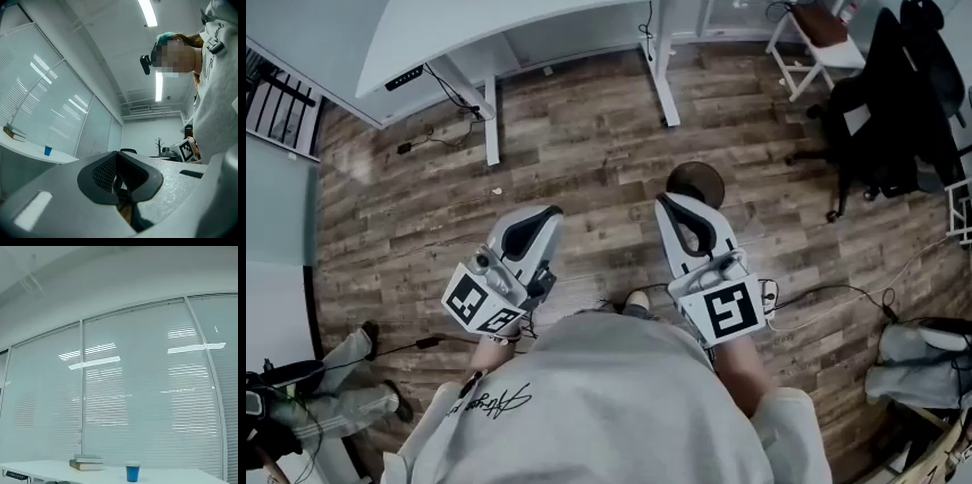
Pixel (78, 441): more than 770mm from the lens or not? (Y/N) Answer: Y
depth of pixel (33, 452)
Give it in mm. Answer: roughly 1164mm
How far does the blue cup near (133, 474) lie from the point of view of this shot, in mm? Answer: roughly 624mm
